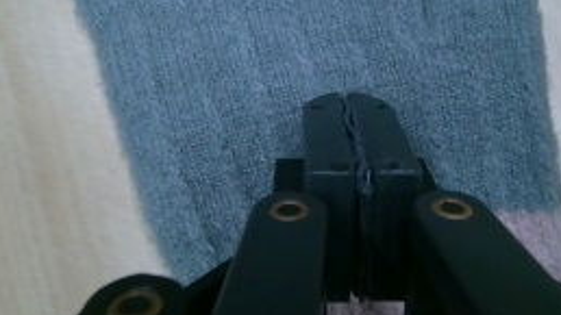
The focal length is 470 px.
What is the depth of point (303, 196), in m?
0.074
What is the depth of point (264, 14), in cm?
10.0
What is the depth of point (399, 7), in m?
0.099
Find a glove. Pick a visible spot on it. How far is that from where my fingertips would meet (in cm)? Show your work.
Where the fingertips would meet: pixel (340, 136), depth ~ 11.2 cm
Glove: pixel (279, 35), depth ~ 10.0 cm
Forward = object depth - fingertip depth = 10.0 - 11.2 = -1.2 cm
Right of the fingertips ~ -1.4 cm
Down from the fingertips ~ -2.2 cm
Straight-line distance = sqrt(forward**2 + right**2 + down**2) = sqrt((-1.2)**2 + (-1.4)**2 + (-2.2)**2) = 2.9 cm
